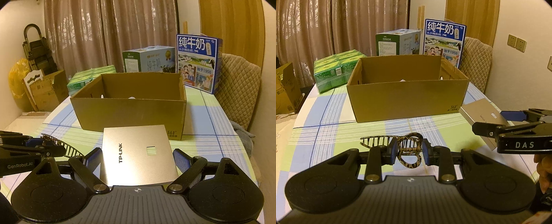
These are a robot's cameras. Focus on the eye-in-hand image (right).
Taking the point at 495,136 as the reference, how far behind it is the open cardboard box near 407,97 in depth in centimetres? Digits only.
20.8

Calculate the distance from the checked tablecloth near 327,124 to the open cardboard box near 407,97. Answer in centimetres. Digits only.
26.6

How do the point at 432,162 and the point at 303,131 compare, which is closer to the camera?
point at 432,162

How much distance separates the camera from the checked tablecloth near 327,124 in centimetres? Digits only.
34.7

